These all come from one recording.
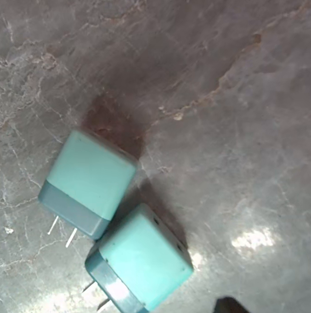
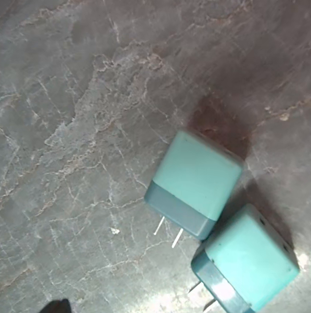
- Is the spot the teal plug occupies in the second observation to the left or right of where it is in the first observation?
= right
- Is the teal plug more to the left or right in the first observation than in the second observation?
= left
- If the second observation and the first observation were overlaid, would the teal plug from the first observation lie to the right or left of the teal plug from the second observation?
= left
